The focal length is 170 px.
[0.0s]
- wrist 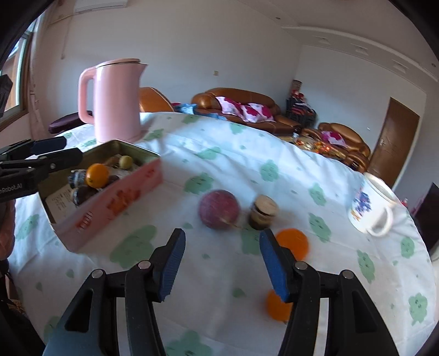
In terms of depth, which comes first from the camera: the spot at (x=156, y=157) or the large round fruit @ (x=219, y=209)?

It looks like the large round fruit @ (x=219, y=209) is nearer.

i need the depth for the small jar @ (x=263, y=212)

Maybe 8.1 inches.

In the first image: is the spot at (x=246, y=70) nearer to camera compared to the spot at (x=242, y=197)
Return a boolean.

false

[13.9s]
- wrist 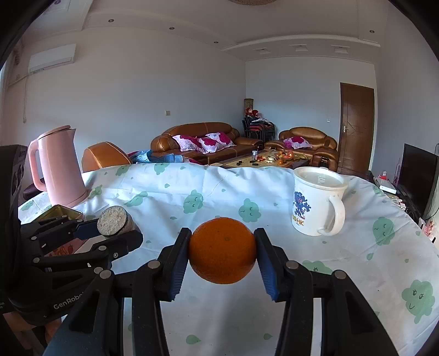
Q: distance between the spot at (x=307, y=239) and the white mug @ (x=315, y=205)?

Best guess: 2.4 inches.

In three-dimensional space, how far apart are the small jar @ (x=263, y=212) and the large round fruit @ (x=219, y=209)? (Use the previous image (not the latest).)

Somewhere around 2.3 inches.

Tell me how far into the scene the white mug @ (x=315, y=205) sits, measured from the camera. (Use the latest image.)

It's roughly 8.7 inches from the lens.

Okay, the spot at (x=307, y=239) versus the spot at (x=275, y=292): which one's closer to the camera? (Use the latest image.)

Should be the spot at (x=275, y=292).

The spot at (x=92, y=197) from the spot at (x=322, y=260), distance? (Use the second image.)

Looks like 21.8 inches.

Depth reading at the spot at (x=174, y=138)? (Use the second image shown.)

98.7 inches from the camera.

